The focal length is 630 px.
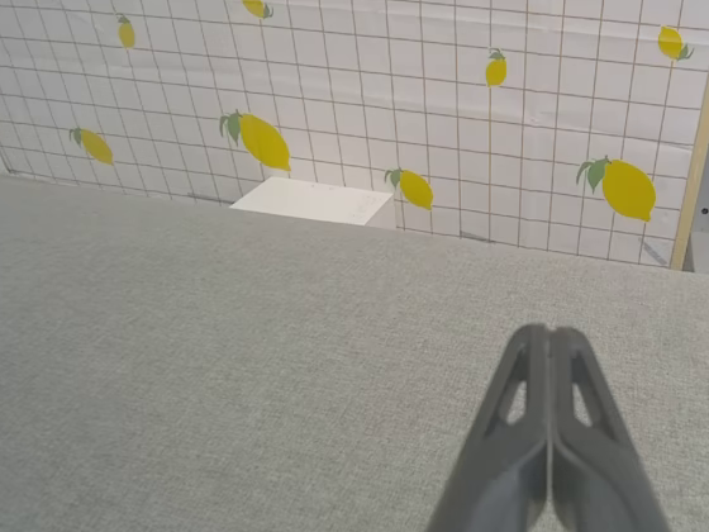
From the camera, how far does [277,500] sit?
0.27 m

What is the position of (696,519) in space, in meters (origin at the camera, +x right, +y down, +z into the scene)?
(0.138, 0.105, 0.228)

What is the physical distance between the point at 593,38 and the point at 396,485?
0.70 meters

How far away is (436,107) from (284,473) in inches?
28.55

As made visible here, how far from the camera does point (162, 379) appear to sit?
1.141ft

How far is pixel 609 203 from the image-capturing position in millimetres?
867

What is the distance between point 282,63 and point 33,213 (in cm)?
52.7

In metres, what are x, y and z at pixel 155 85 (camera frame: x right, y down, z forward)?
(-0.303, -0.287, 1.116)

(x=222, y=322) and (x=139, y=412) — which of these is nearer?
(x=139, y=412)

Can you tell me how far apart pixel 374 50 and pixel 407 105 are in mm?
87

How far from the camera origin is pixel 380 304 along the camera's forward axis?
38.8 cm

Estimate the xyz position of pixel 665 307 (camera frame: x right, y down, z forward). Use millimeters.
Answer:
(193, 26, 360)

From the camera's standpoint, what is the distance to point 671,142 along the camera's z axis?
0.78 metres

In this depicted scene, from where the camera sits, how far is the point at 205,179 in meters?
1.18

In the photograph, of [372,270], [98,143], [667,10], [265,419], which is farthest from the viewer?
[98,143]

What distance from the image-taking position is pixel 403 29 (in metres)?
0.88

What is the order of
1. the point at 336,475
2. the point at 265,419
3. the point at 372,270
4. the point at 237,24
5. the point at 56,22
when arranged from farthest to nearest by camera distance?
the point at 56,22 > the point at 237,24 > the point at 372,270 > the point at 265,419 > the point at 336,475

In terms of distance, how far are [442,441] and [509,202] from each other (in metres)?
0.71

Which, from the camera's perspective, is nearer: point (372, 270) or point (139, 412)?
point (139, 412)

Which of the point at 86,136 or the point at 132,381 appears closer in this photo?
the point at 132,381

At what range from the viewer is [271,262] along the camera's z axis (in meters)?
0.45

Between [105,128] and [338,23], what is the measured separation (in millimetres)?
498

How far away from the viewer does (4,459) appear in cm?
31.7
